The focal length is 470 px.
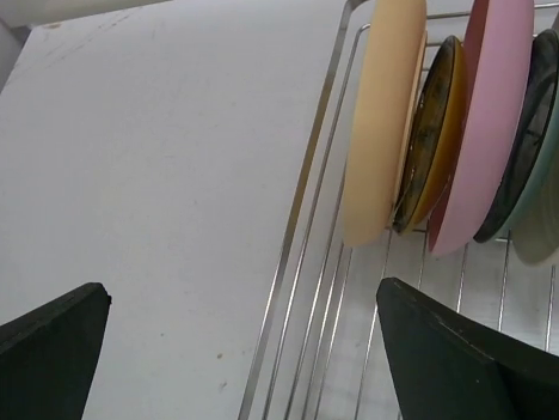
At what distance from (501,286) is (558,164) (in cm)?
12.2

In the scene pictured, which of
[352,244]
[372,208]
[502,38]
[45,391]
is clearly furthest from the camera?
[352,244]

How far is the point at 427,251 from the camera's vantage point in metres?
0.41

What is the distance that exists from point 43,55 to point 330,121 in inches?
21.60

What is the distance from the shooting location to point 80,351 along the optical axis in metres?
0.12

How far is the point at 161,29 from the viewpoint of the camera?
0.69 metres

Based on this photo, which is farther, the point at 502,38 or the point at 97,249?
the point at 97,249

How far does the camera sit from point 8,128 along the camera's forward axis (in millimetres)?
721

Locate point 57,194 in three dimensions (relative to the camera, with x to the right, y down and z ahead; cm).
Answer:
(-29.3, -2.1, 61.0)

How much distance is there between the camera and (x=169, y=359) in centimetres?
44.7

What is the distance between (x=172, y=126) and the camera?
58.9cm

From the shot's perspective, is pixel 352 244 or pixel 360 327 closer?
pixel 352 244

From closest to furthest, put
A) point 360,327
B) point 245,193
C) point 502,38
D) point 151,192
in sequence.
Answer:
1. point 502,38
2. point 360,327
3. point 245,193
4. point 151,192

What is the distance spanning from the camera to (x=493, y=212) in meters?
0.31

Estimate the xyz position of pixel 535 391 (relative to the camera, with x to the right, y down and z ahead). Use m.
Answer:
(0.036, 0.025, 0.066)

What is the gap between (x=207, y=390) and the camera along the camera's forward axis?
42.0 cm

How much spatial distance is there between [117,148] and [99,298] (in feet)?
1.66

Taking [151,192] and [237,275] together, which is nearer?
[237,275]

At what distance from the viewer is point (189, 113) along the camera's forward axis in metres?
0.59

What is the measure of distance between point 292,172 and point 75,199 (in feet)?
0.96

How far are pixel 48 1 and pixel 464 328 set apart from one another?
0.89 metres

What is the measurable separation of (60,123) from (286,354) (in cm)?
49.0

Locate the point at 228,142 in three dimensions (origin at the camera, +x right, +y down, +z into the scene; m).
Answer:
(-0.059, -0.076, 0.544)
